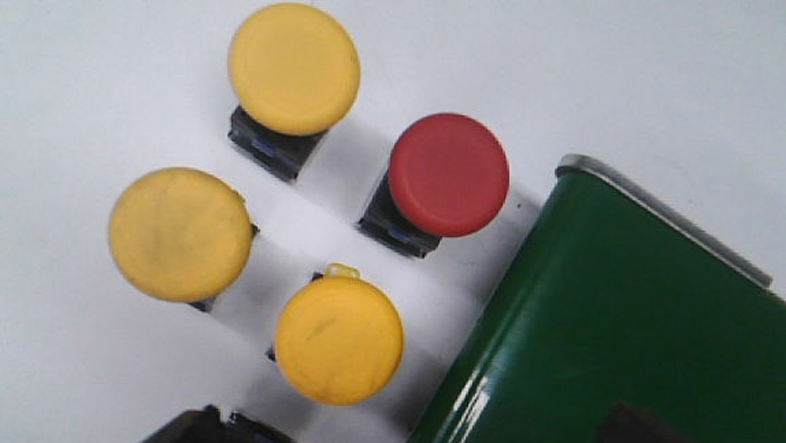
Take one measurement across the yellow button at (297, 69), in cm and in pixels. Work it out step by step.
True size ≈ 3.8 cm
Opposite edges: (229, 69), (359, 69)
Size in the image = 359 - 229 = 130 px
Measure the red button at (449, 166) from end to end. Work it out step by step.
True size ≈ 3.7 cm
Opposite edges: (449, 114), (449, 236)
Size in the image = 236 - 114 = 122 px
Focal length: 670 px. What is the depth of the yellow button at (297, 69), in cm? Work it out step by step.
Depth = focal length * true size / size in the image = 670 * 3.8 / 130 = 19.6 cm
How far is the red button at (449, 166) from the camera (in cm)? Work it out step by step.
Depth = focal length * true size / size in the image = 670 * 3.7 / 122 = 20.3 cm
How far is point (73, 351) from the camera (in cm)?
25.2
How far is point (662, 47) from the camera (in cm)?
30.9
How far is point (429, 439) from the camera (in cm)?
21.1
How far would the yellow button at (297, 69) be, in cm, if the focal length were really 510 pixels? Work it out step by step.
Depth = focal length * true size / size in the image = 510 * 3.8 / 130 = 14.9 cm
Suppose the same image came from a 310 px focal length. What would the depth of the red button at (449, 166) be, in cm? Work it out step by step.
Depth = focal length * true size / size in the image = 310 * 3.7 / 122 = 9.4 cm
